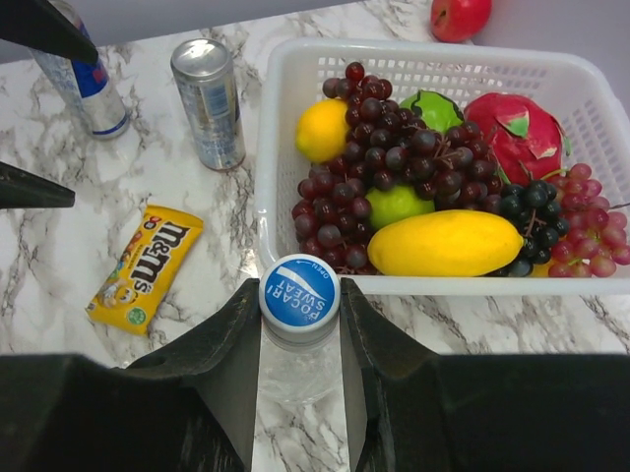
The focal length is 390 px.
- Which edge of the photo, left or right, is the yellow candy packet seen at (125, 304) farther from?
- right
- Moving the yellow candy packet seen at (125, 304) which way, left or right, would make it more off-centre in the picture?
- left
